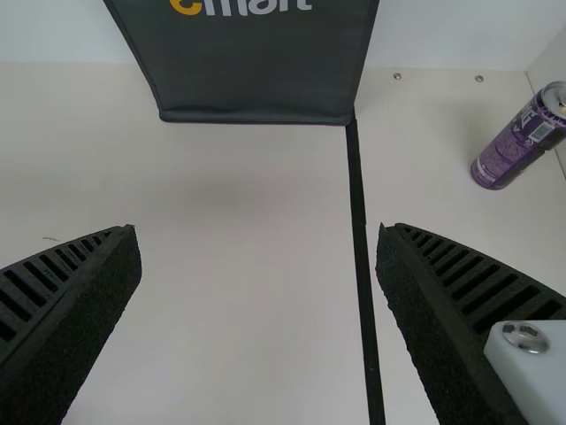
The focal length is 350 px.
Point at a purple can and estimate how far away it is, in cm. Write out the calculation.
Pixel: (516, 146)
Edges: (509, 122), (543, 153)
Size in pixels = √((543 - 509)² + (153 - 122)²) = 46 px
True size ≈ 5.3 cm
Depth = focal length · true size / size in pixels = 350 · 5.3 / 46 = 40.3 cm
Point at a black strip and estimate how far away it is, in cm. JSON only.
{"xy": [358, 212], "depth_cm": 47.9}
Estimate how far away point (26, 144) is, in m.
0.516
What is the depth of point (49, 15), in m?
0.515
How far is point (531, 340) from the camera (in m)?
0.061
